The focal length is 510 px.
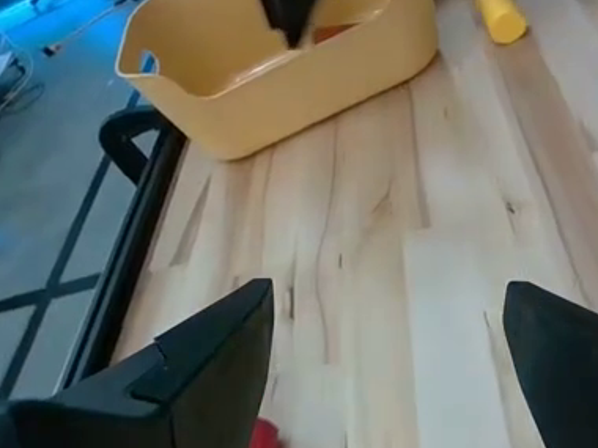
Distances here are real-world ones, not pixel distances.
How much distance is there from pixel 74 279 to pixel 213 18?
5.814 ft

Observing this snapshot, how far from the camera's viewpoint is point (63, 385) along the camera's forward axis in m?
0.373

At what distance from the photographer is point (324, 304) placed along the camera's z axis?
336mm

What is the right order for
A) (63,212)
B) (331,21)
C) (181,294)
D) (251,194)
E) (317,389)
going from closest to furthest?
(317,389) → (181,294) → (251,194) → (331,21) → (63,212)

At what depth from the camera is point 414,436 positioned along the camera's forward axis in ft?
0.845

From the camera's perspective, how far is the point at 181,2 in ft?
1.755

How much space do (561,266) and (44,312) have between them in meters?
2.091

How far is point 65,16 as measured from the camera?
4219mm

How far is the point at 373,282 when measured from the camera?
33.0 cm

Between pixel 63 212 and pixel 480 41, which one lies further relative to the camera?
pixel 63 212

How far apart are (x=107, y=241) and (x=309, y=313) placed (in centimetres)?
196.4

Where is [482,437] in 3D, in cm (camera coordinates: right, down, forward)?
(8.9, 10.4, 24.2)

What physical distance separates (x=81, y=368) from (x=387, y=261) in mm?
231

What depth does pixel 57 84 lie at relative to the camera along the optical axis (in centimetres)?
368.2

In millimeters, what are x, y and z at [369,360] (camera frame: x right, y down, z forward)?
(41, 80, 296)

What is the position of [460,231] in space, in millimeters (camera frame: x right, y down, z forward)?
(105, 5, 323)

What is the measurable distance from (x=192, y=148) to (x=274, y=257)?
204mm

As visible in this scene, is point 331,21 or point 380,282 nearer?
point 380,282

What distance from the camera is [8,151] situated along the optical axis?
3.274 m

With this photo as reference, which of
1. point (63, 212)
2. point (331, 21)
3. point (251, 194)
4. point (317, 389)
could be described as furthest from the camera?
point (63, 212)

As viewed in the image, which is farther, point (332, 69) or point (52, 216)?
point (52, 216)

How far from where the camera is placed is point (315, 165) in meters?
0.432

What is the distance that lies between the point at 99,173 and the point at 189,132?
7.494ft
